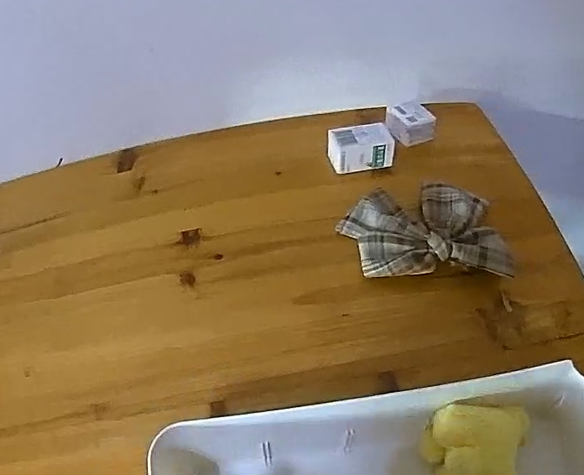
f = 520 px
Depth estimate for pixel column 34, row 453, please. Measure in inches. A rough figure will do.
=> 12 in
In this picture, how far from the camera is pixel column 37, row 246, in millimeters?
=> 436 mm
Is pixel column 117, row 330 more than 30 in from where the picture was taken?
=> no
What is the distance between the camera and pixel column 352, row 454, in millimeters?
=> 310 mm
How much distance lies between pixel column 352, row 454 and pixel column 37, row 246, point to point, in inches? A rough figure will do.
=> 13 in
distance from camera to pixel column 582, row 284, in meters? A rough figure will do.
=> 0.42 m
